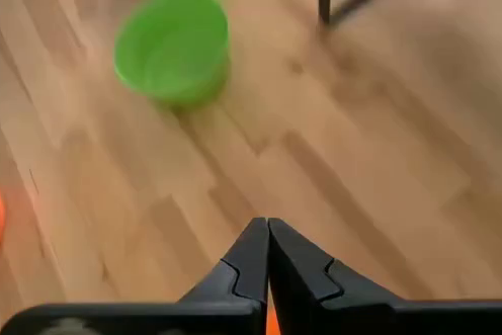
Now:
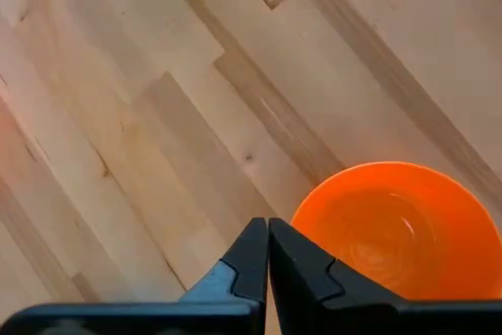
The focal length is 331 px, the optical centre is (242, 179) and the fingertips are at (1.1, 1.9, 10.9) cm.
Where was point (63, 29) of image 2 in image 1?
[94, 154]
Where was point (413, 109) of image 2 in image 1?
[366, 238]
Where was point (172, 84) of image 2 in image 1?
[173, 204]
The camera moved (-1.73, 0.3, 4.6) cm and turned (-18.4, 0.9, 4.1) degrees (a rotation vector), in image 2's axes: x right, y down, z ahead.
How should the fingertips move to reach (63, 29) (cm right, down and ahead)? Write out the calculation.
Match in image 1: (94, 154)
Lens distortion: small, but the point shifts too little to triangulate reliably
Estimated depth ≈ 27.1 cm
Right of the camera ≈ -14.9 cm
Down from the camera ≈ -12.4 cm
From the fingertips = (right, down, depth) − fingertips = (-14.9, -12.4, 27.1) − (1.1, 1.9, 10.9) = (-16.0, -14.3, 16.2) cm
Would the fingertips close on that exact spot? no
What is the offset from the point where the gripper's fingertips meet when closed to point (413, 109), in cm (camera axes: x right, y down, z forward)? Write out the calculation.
Match in image 1: (366, 238)
Lens distortion: small
Corrected for the turn = (366, 238) rotated by (18.4, -0.9, -4.1) degrees = (360, 122)
Parallax in x = 360 − 413 = -53 px
Pixels from centre = 360 − 242 = 118 px
Depth = (focal length × move right − pixels from centre × move ahead) ÷ parallax = (331 × (-1.73) − 118 × 4.6) ÷ (-53) = (-572.63 − 542.8) ÷ (-53) = -1115.43 ÷ (-53) = 21.0 cm
Right of the camera = (x − centre x) × depth ÷ focal length = (413 − 242) × 21.0 ÷ 331 = 10.8 cm
Down from the camera = (y − centre y) × depth ÷ focal length = (109 − 179) × 21.0 ÷ 331 = -4.4 cm
From the fingertips = (right, down, depth) − fingertips = (10.8, -4.4, 21.0) − (1.1, 1.9, 10.9) = (9.7, -6.3, 10.1) cm
Would the fingertips close on that exact spot? no
